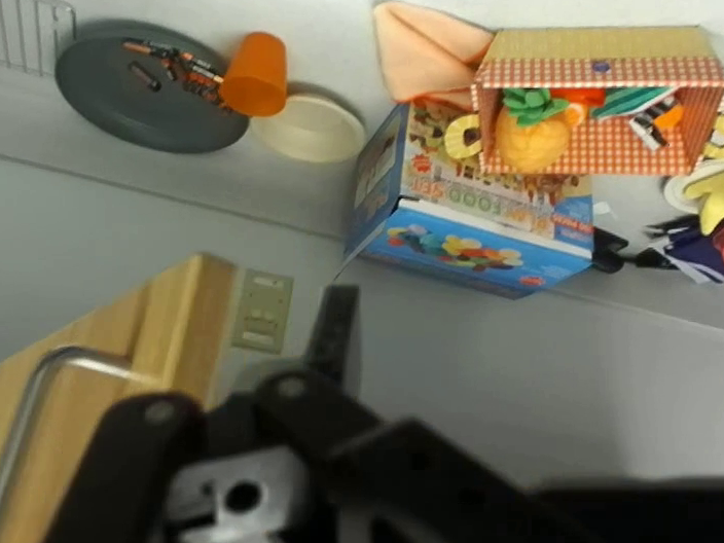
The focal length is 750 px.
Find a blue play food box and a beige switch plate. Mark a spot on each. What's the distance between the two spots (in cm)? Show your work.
Blue play food box: at (487, 231), depth ≈ 95.6 cm
Beige switch plate: at (268, 288), depth ≈ 111.8 cm
Gap across the image ≈ 32.0 cm
Depth gap = 111.8 - 95.6 = 16.2 cm
Total distance = √(gap across the image² + depth gap²) = √(32.0² + 16.2²) = 35.9 cm
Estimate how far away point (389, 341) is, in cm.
113.8
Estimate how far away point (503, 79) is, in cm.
82.8
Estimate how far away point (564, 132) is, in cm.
90.9
